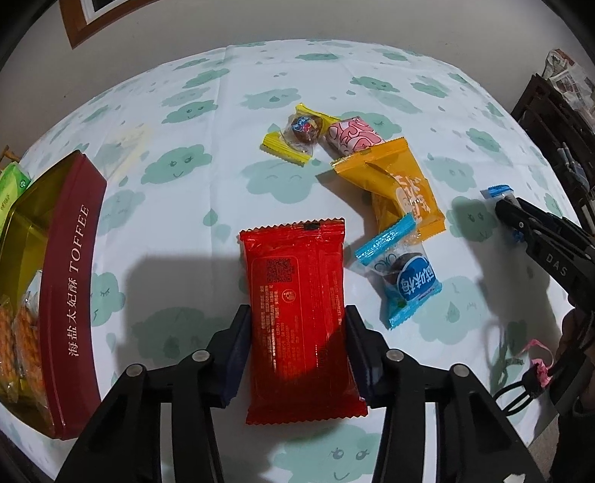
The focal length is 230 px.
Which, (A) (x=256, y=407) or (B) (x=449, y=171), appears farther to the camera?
(B) (x=449, y=171)

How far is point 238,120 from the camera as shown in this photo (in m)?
0.204

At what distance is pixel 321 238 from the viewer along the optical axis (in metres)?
0.126

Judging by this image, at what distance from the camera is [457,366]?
62mm

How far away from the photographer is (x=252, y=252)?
0.414 ft

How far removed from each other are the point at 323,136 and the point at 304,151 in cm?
2.9

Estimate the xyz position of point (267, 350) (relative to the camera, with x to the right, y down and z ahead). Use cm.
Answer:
(-1.5, 5.2, 10.3)

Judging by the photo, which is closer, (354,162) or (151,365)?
(151,365)

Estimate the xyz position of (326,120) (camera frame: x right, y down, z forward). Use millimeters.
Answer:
(23, -100, 175)

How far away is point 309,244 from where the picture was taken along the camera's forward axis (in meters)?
0.125

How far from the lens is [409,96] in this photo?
0.246 m

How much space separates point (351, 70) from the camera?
27.2 cm

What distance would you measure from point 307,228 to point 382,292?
5.9 cm

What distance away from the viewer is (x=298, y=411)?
0.301 ft

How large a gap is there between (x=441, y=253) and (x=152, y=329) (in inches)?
7.96

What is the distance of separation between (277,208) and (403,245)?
0.085m

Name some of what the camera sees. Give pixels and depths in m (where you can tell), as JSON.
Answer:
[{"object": "orange packet", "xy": [397, 183], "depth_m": 0.132}, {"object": "red snack packet", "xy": [299, 312], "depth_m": 0.110}, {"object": "maroon TOFFEE tin", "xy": [68, 297]}, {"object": "green packet", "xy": [10, 183]}, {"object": "yellow-wrapped candy", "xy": [299, 134], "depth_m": 0.168}, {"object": "blue-edged clear packet", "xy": [404, 273]}]

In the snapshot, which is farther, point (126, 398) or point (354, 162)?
point (354, 162)
